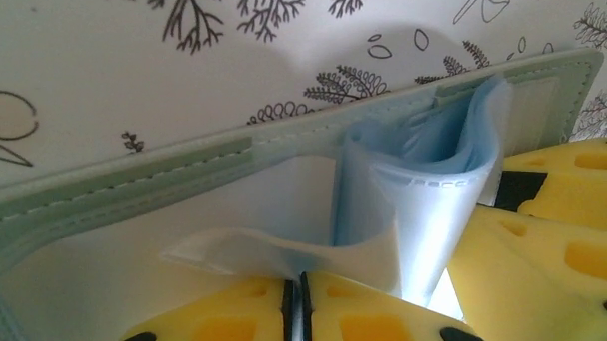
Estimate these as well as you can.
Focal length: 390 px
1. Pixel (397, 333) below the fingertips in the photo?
Yes.
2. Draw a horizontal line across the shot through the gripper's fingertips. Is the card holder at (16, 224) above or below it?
Above.
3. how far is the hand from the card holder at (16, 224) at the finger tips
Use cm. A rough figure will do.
Around 6 cm.
